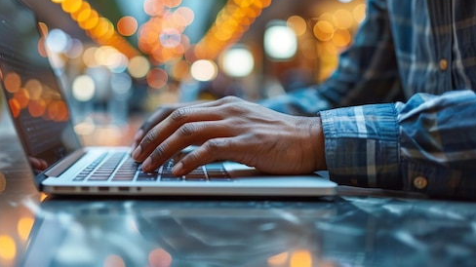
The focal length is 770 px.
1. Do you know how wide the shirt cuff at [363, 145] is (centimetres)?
6.7 centimetres.
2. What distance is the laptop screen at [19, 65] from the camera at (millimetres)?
637 millimetres.
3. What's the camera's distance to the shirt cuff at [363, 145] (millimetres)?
563 millimetres.
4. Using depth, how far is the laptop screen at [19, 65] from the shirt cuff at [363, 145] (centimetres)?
28.3 centimetres.
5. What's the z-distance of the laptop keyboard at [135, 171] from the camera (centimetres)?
58.2 centimetres.
